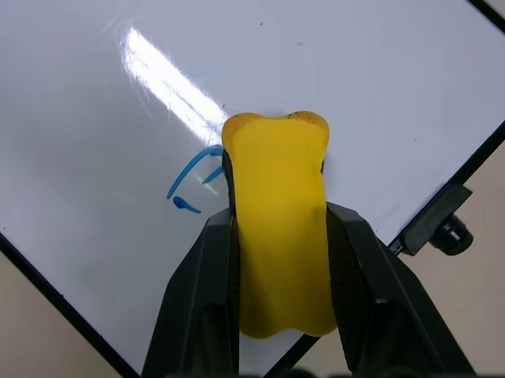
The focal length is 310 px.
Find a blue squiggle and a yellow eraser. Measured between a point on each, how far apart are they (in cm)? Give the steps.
Blue squiggle: at (184, 171), depth ~ 11.8 cm
Yellow eraser: at (276, 237), depth ~ 9.0 cm
Gap in the image plane ~ 3.9 cm
Depth gap = 11.8 - 9.0 = 2.8 cm
Straight-line distance = sqrt(gap in the image plane**2 + depth gap**2) = sqrt(3.9**2 + 2.8**2) = 4.8 cm
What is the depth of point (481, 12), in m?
0.12
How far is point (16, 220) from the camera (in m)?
0.11
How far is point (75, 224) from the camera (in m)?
0.11
